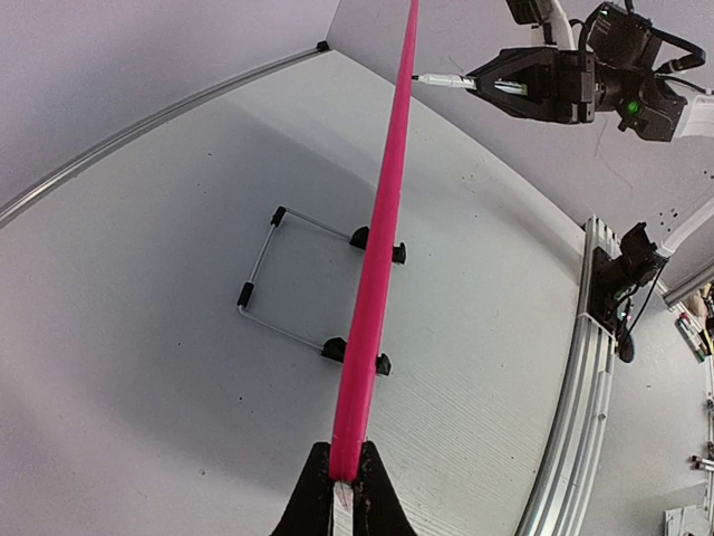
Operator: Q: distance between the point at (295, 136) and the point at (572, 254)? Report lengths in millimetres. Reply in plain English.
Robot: My estimate is 566 millimetres.
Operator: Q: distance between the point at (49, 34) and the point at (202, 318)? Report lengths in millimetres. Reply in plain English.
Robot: My estimate is 376 millimetres.
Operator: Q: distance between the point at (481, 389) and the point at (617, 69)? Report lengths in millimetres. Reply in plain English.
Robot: My estimate is 398 millimetres.
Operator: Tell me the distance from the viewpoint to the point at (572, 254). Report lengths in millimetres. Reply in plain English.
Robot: Looks like 662 millimetres.
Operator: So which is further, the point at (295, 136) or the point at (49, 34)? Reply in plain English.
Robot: The point at (295, 136), it's more distant.
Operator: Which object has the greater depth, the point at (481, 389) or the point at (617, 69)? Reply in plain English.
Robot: Probably the point at (481, 389).
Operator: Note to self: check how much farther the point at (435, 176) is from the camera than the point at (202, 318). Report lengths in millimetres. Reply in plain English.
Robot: About 256 millimetres.
